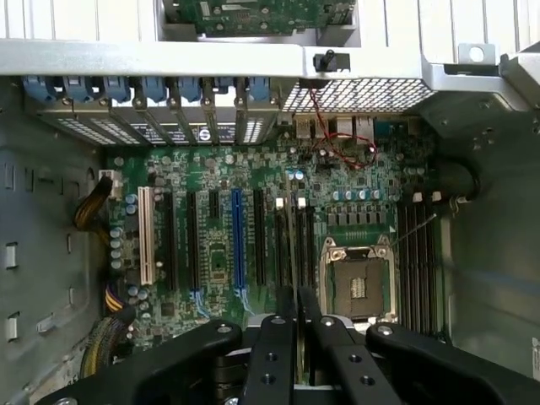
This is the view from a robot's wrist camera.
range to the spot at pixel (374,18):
360mm
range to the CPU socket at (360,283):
329mm
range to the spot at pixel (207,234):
314mm
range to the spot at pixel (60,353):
228mm
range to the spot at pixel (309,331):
113mm
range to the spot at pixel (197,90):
194mm
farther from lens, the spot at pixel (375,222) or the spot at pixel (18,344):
the spot at pixel (375,222)
